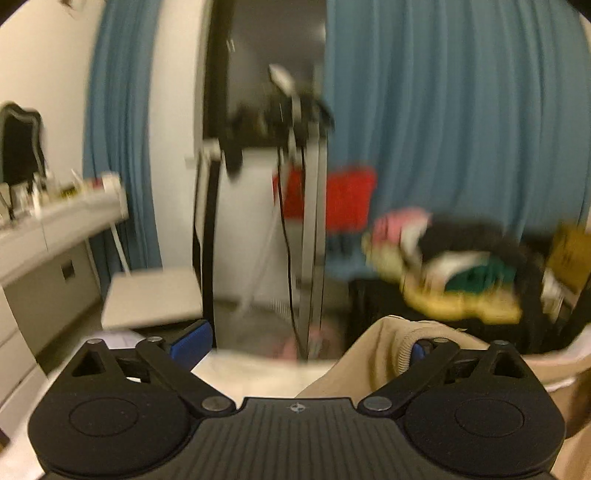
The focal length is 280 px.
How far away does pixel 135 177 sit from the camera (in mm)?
1189

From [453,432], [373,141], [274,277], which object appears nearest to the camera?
[453,432]

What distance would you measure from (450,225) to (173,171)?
1258 millimetres

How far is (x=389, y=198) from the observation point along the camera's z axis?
1085mm

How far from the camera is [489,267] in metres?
0.706

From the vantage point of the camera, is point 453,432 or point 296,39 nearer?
point 453,432

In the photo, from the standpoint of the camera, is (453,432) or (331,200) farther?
(331,200)

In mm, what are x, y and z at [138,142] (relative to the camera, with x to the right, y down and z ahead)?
(-799, -559, 1125)

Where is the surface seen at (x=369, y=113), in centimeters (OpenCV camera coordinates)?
(27.6, -54.7, 94.0)

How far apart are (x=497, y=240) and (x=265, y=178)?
38.39 inches

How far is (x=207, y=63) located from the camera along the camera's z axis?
1.106 metres

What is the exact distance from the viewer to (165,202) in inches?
52.04

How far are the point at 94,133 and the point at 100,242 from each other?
2.008 ft

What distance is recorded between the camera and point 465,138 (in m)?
0.946

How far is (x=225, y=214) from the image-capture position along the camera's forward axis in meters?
1.295

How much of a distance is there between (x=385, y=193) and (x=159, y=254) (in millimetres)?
1232

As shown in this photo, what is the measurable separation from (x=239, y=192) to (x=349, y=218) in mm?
635

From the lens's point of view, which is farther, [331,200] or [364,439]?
[331,200]

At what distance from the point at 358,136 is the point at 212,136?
732 millimetres

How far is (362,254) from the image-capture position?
3.481 ft

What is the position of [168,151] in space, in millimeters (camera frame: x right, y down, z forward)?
(-661, -522, 1215)

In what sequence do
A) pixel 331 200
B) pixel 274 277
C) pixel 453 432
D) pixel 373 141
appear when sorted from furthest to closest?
pixel 274 277, pixel 373 141, pixel 331 200, pixel 453 432

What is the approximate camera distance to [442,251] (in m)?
0.764
